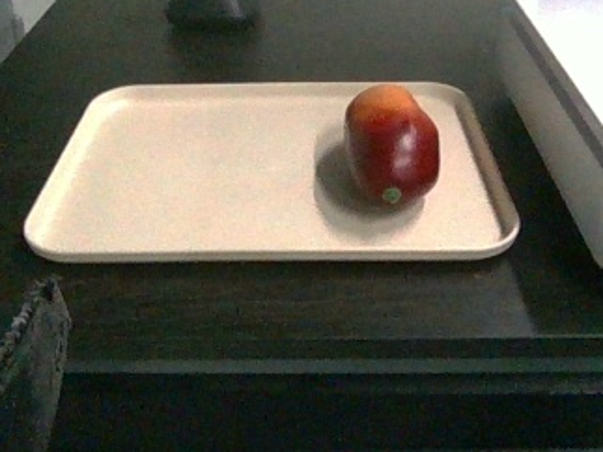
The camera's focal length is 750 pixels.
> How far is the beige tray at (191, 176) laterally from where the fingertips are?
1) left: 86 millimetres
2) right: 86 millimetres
1
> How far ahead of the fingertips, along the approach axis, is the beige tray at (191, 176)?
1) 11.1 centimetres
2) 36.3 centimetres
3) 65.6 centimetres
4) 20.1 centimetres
2
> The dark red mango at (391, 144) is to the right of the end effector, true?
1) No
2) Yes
2
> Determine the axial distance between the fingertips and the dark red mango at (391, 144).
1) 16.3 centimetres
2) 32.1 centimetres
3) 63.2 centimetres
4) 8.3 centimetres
2
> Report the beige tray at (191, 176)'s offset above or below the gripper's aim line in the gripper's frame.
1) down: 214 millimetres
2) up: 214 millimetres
1
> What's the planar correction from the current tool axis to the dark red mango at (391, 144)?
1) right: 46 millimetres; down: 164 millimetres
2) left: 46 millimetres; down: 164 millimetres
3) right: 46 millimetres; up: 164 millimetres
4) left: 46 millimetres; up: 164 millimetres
1
